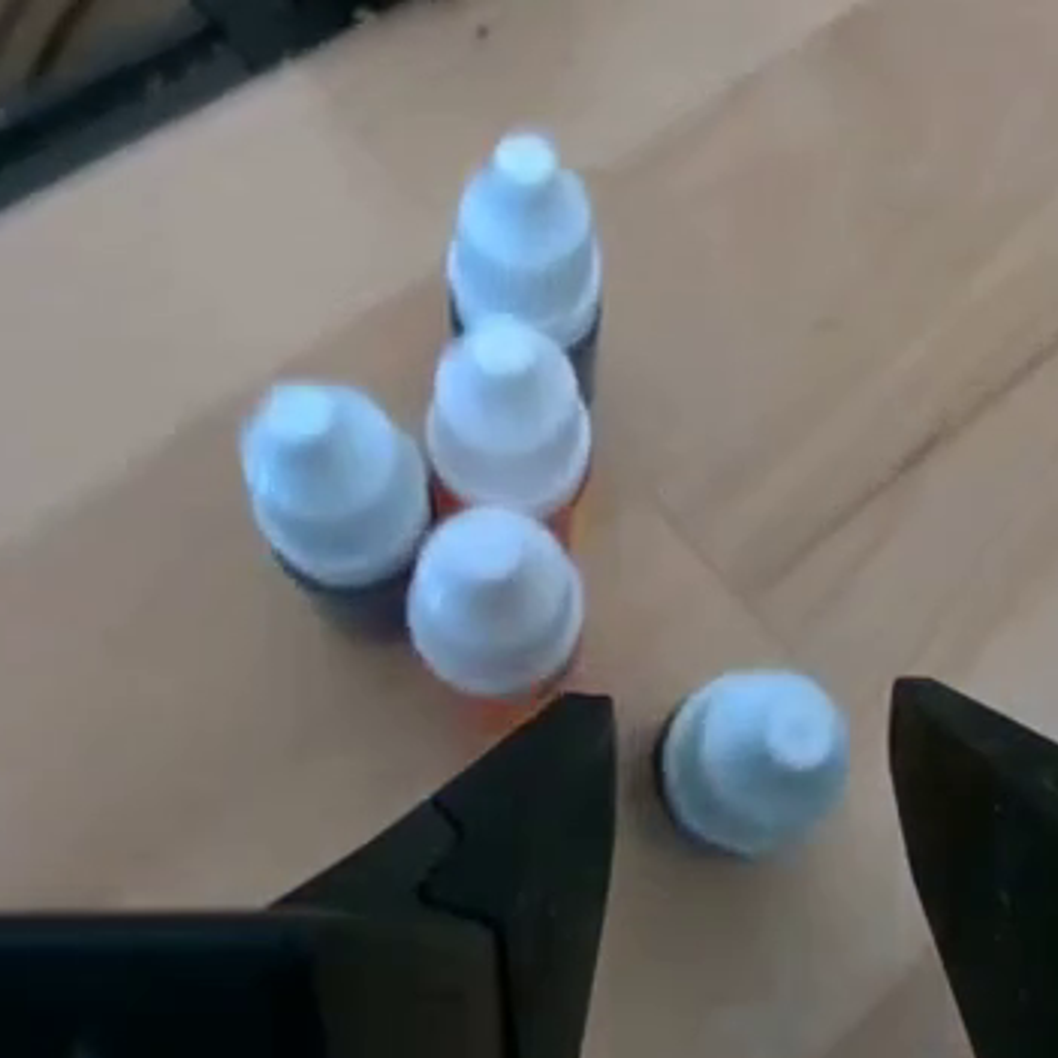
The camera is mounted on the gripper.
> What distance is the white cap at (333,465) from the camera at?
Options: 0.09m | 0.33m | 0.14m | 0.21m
0.09m
